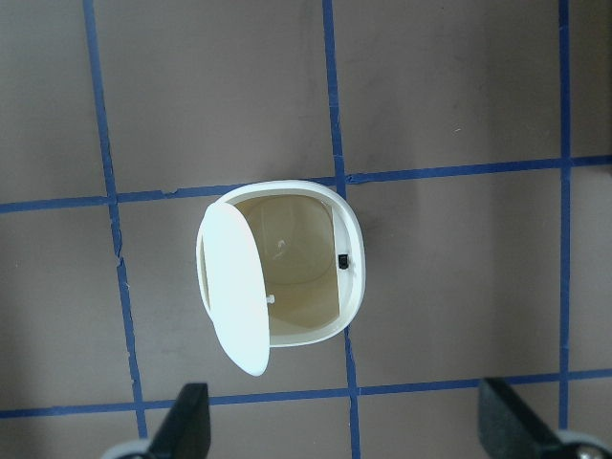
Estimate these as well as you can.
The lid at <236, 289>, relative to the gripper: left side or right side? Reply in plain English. Horizontally, the lid at <236, 289> is offset from the gripper to the left.
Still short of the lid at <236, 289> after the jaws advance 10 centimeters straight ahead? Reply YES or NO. YES
